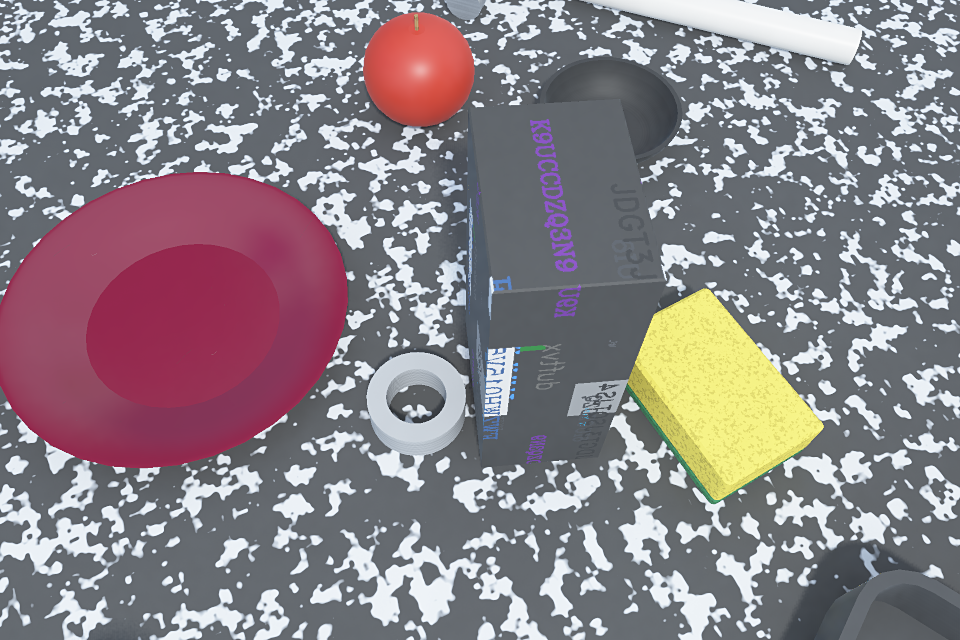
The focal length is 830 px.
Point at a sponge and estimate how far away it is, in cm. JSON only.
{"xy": [717, 397], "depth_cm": 42.6}
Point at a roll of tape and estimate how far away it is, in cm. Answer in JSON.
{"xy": [407, 376], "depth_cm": 45.2}
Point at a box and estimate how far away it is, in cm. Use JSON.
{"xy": [554, 276], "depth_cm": 29.4}
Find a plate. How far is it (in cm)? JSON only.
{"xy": [171, 320], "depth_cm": 47.7}
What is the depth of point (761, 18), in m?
0.590
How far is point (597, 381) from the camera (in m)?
0.361
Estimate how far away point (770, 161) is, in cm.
55.3
